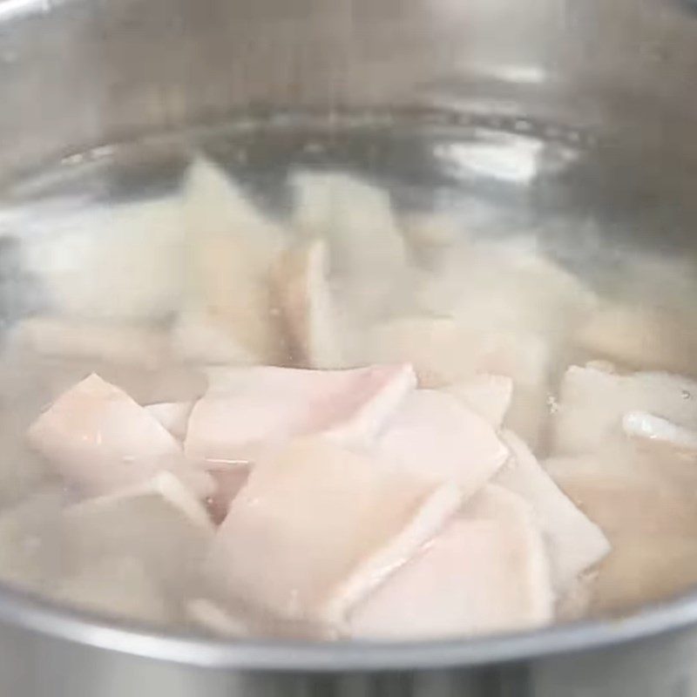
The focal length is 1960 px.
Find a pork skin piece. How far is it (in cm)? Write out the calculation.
Position in the image: (466, 578)
Endpoints: (353, 636), (541, 538)
Span in pixels = sqrt((541 - 353)**2 + (636 - 538)**2) = 212 px
Actual span ~ 4.7 cm
Depth = focal length * actual span / span in pixels = 1960 * 4.7 / 212 = 43.5 cm
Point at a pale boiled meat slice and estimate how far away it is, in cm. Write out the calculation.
Position in the image: (321, 531)
Endpoints: (207, 569), (451, 489)
Span in pixels = sqrt((451 - 207)**2 + (569 - 489)**2) = 257 px
Actual span ~ 5.8 cm
Depth = focal length * actual span / span in pixels = 1960 * 5.8 / 257 = 44.2 cm
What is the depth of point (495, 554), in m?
0.441
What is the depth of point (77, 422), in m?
0.495
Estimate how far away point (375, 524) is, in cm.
44.6
